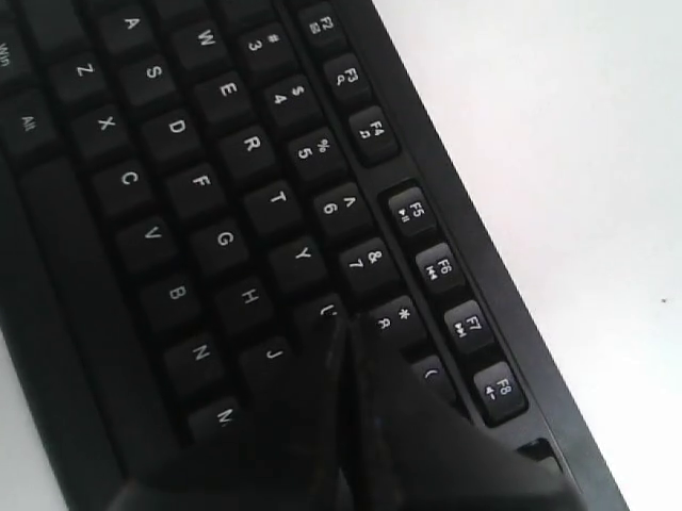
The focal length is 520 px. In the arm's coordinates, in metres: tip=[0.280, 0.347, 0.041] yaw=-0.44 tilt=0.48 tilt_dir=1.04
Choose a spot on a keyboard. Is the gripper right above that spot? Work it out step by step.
Keyboard: pixel (228, 175)
Spot straight below the gripper: (336, 362)
Offset right in the image: about -0.034 m
Offset up in the image: about 0.057 m
Image right, in the arm's axes = (cos(yaw), sin(yaw)) = (cos(-0.44), sin(-0.44)) = (0.905, -0.426)
Image up, in the arm's axes = (-sin(yaw), cos(yaw)) = (0.426, 0.905)
Move = offset right * image right + offset up * image up = -0.034 * (0.905, -0.426) + 0.057 * (0.426, 0.905) = (-0.006, 0.066) m
Target = tip + move = (0.280, 0.347) + (-0.006, 0.066) = (0.274, 0.413) m
Distance to move = sqrt((-0.006)^2 + 0.066^2) = 0.066 m
Lined up (within 0.02 m)? 0.066 >= 0.02, so no
